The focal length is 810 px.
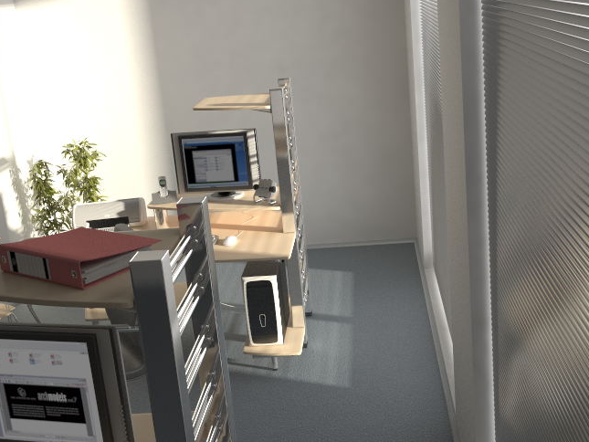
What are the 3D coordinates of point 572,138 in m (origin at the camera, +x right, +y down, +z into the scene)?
(0.53, -0.16, 1.51)

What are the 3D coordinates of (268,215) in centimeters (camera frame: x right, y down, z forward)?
(-16, -4, 508)

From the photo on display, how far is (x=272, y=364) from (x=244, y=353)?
0.57ft

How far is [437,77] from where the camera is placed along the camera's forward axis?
14.2 ft

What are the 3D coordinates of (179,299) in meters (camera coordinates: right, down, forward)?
(-0.71, 0.49, 5.07)

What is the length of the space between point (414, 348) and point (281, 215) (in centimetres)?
114

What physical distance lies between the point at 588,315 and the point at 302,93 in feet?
16.3

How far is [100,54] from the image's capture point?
6.35 meters

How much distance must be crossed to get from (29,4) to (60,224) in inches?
68.0

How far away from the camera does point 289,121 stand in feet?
16.3

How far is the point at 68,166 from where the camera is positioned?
6.65 m

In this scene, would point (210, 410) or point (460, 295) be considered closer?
point (210, 410)

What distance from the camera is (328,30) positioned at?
6156 millimetres

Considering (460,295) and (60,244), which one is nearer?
(60,244)

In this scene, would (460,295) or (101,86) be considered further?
(101,86)

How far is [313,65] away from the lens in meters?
6.25

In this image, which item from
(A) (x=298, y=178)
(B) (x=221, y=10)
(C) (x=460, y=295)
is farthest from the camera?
(B) (x=221, y=10)

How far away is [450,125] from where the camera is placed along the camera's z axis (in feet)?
10.3

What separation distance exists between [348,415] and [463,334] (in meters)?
1.09

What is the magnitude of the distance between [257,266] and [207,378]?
2.35m

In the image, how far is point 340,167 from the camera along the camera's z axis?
6.46 meters

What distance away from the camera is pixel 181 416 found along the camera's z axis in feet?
6.19

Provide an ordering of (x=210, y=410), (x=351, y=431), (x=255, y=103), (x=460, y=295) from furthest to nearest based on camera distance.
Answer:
1. (x=255, y=103)
2. (x=351, y=431)
3. (x=460, y=295)
4. (x=210, y=410)
